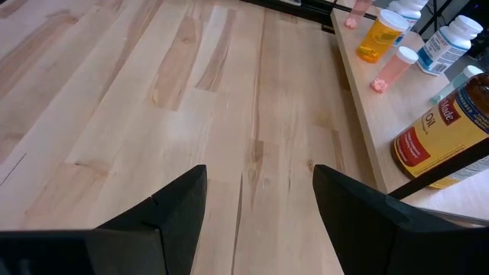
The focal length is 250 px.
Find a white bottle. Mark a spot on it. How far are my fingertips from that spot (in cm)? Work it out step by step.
Where the fingertips would meet: at (268, 178), depth ≈ 10.9 cm
White bottle: at (447, 45), depth ≈ 38.0 cm
Forward = object depth − fingertip depth = 38.0 − 10.9 = 27.1 cm
Right of the fingertips ≈ 30.2 cm
Down from the fingertips ≈ -15.7 cm
Total distance = √(forward² + right² + down²) = √(27.1² + 30.2² + (-15.7)²) = 43.5 cm
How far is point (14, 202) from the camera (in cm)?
20.9
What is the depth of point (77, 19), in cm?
36.4
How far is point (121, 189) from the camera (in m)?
0.236
